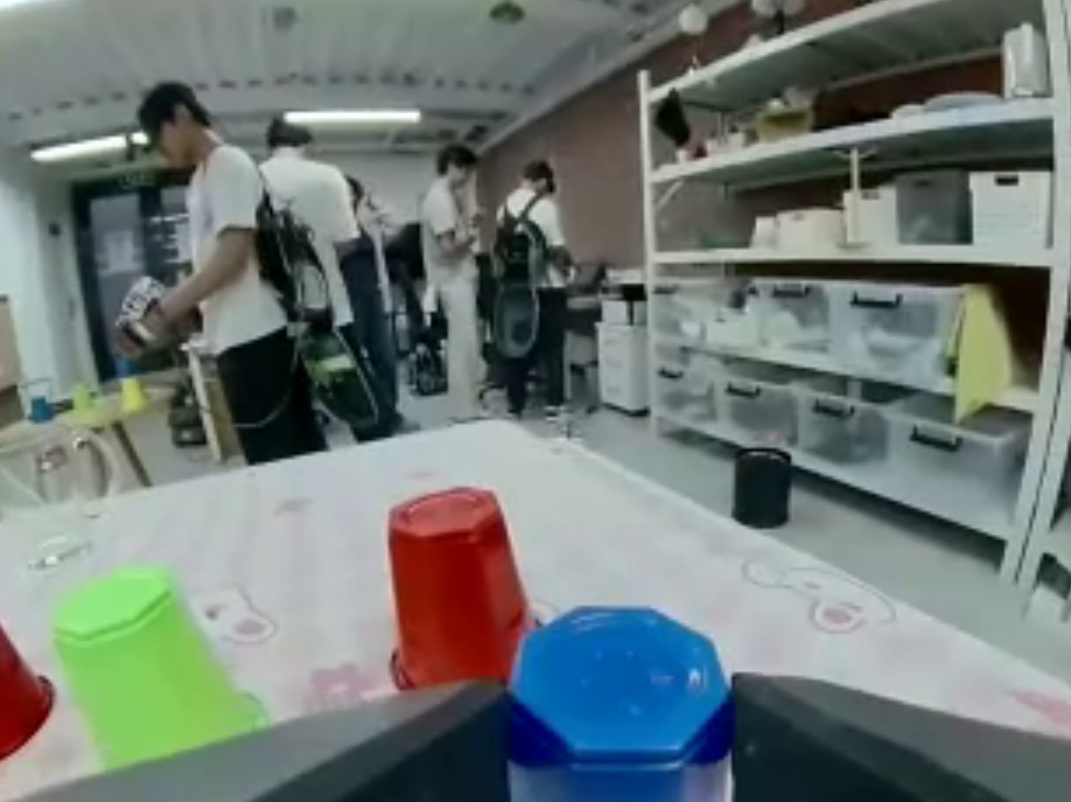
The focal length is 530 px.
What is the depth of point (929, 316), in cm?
150.9
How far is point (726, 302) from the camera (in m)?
2.42
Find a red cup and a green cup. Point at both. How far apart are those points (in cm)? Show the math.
Red cup: pixel (456, 583), depth: about 19.7 cm
Green cup: pixel (145, 677), depth: about 13.4 cm
Difference across the image: about 10.0 cm
Depth difference = 19.7 - 13.4 = 6.3 cm
Total distance = sqrt(difference across the image^2 + depth difference^2) = sqrt(10.0^2 + 6.3^2) = 11.8 cm
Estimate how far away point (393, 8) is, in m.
2.93
